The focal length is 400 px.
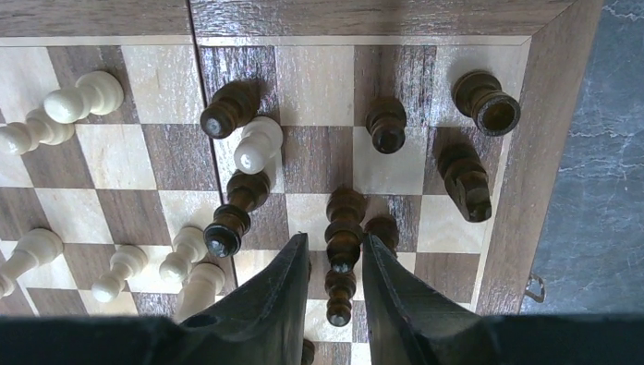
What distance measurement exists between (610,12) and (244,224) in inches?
6.48

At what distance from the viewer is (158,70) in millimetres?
157

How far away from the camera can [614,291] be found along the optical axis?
21.3cm

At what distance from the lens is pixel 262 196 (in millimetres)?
166

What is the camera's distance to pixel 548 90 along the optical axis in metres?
0.15

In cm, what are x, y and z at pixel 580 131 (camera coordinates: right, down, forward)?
(11.8, -2.3, 17.6)

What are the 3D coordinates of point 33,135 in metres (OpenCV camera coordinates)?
(-0.108, -0.018, 0.155)

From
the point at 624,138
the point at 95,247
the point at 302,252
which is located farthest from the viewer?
the point at 95,247

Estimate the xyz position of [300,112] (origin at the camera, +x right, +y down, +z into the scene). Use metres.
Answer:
(-0.008, -0.028, 0.159)

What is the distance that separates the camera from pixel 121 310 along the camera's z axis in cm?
22.0

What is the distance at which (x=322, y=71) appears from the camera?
151 mm

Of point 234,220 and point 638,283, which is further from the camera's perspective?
point 638,283

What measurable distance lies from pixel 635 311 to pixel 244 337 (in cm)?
26.8

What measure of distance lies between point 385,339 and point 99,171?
154 mm

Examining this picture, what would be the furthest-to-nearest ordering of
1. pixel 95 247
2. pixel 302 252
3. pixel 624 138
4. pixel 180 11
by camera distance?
1. pixel 95 247
2. pixel 624 138
3. pixel 180 11
4. pixel 302 252

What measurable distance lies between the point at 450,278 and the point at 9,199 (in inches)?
8.38

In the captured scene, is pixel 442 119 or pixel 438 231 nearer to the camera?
pixel 442 119

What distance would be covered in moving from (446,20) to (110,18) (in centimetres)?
12.2

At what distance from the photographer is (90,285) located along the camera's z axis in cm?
21.3

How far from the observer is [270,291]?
0.300 ft

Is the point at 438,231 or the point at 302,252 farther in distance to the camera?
the point at 438,231

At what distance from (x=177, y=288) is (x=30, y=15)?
0.13 meters

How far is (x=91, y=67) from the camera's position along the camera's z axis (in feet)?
0.52
